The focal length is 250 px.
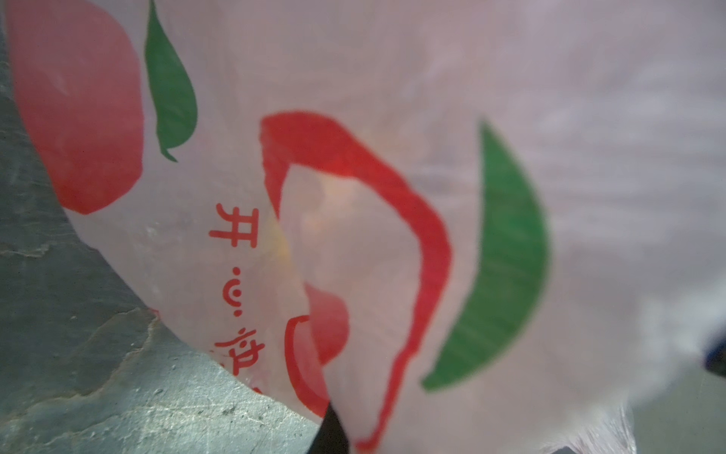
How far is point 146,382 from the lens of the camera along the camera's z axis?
0.12 m

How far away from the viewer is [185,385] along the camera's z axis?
131 mm

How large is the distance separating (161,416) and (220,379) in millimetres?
27

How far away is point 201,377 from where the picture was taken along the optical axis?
0.14m

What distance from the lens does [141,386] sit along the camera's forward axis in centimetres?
12.1

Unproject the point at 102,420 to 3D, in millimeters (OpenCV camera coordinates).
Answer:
(-116, 84, 113)

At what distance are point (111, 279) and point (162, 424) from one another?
0.07 m

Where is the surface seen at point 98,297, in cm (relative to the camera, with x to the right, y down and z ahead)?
(-12.0, 3.3, 11.5)

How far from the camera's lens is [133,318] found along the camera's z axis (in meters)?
0.12

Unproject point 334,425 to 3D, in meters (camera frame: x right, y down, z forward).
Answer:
(-0.006, 0.046, 0.061)

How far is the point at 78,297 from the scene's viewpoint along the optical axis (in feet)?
0.37

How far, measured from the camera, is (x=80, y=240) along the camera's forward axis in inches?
4.45

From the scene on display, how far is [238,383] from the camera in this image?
0.476ft

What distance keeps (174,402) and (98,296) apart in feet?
0.20

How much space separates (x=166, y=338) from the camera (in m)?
0.13
